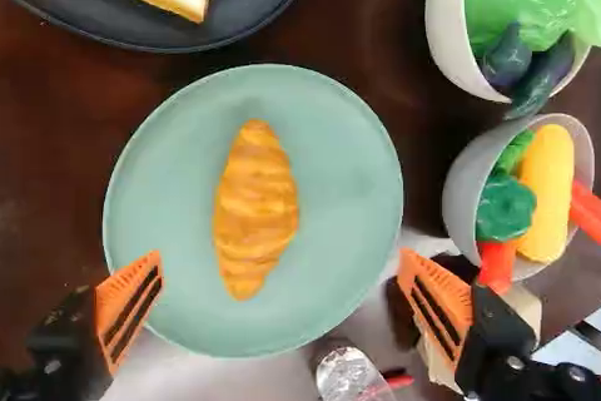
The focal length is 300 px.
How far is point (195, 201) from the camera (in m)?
0.243
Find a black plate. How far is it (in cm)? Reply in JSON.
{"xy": [150, 34], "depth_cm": 20.0}
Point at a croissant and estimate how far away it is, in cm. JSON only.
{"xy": [254, 208], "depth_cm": 21.7}
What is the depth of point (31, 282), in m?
0.222
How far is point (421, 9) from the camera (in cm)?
27.4
